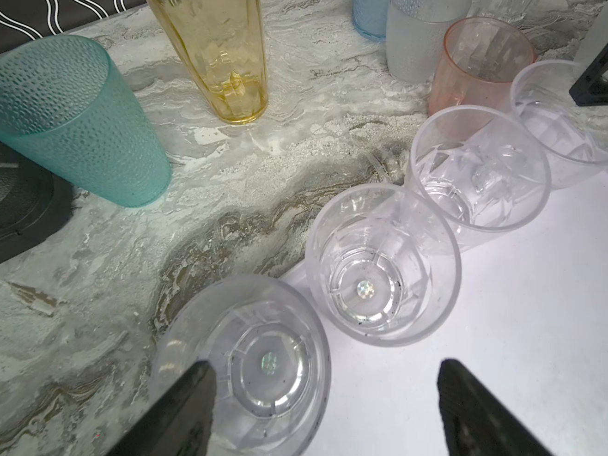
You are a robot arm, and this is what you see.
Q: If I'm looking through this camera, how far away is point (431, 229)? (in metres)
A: around 0.179 m
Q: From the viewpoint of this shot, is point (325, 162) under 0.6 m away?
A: yes
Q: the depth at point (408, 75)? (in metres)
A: around 0.309 m
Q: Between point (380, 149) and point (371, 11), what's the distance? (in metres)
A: around 0.155 m
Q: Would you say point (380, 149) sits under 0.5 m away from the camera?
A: yes
